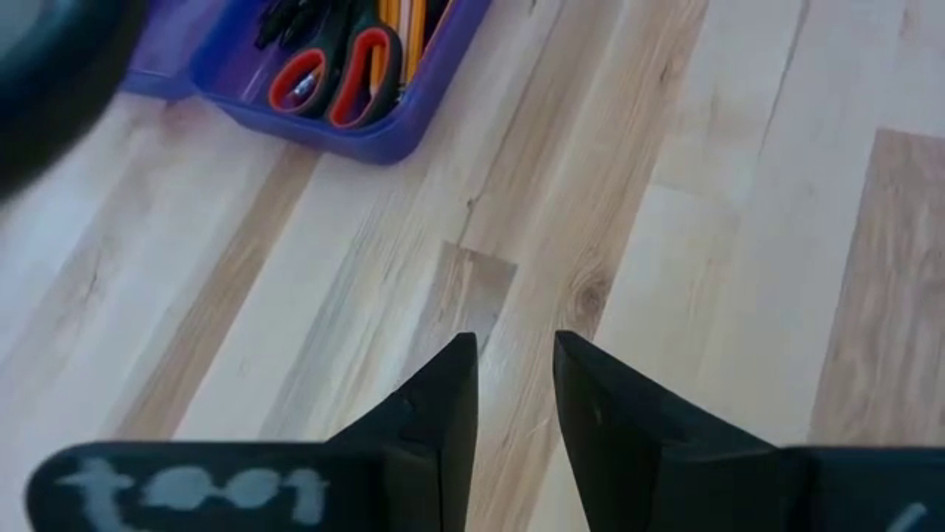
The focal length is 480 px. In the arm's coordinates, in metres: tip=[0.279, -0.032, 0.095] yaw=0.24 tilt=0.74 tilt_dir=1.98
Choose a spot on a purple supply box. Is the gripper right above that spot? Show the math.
Purple supply box: pixel (234, 68)
Where the gripper would land: (538, 403)
Offset right in the image ≈ -0.173 m
Offset up in the image ≈ 0.198 m
Image right, in the arm's axes = (cos(yaw), sin(yaw)) = (cos(0.24), sin(0.24)) = (0.971, 0.238)
Image up, in the arm's axes = (-sin(yaw), cos(yaw)) = (-0.238, 0.971)
Move = offset right * image right + offset up * image up = -0.173 * (0.971, 0.238) + 0.198 * (-0.238, 0.971) = (-0.215, 0.151) m
Target = tip + move = (0.279, -0.032) + (-0.215, 0.151) = (0.064, 0.119) m
Distance to move = sqrt((-0.215)^2 + 0.151^2) = 0.263 m
Lined up (within 0.02 m)? 0.263 >= 0.02, so no
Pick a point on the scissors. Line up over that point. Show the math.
Scissors: pixel (316, 89)
Where the gripper would land: (538, 403)
Offset right in the image ≈ -0.108 m
Offset up in the image ≈ 0.162 m
Image right, in the arm's axes = (cos(yaw), sin(yaw)) = (cos(0.24), sin(0.24)) = (0.971, 0.238)
Image up, in the arm's axes = (-sin(yaw), cos(yaw)) = (-0.238, 0.971)
Move = offset right * image right + offset up * image up = -0.108 * (0.971, 0.238) + 0.162 * (-0.238, 0.971) = (-0.143, 0.132) m
Target = tip + move = (0.279, -0.032) + (-0.143, 0.132) = (0.136, 0.100) m
Distance to move = sqrt((-0.143)^2 + 0.132^2) = 0.195 m
Lined up before moving (within 0.02 m)? 0.195 >= 0.02, so no
